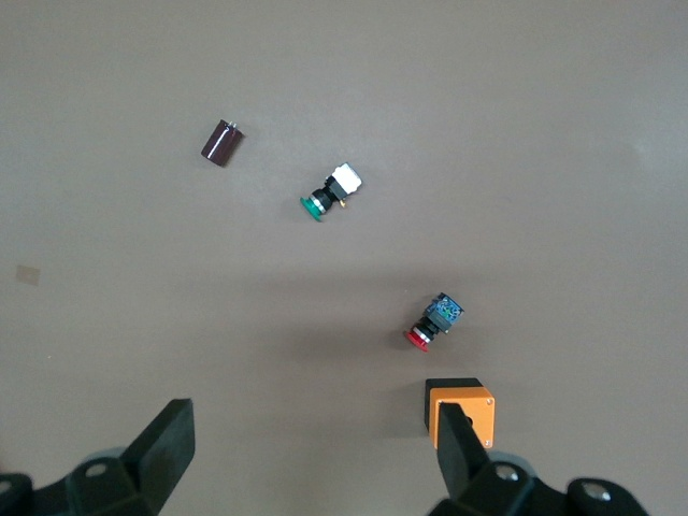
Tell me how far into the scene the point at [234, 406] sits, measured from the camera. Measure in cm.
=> 58.8cm, roughly.
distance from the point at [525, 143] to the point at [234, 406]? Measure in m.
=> 0.539m
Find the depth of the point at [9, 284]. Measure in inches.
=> 21.9in from the camera.
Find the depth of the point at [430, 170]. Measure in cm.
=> It's 55.1cm away.
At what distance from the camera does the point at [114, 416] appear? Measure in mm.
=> Somewhere near 585mm.
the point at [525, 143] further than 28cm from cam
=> Yes
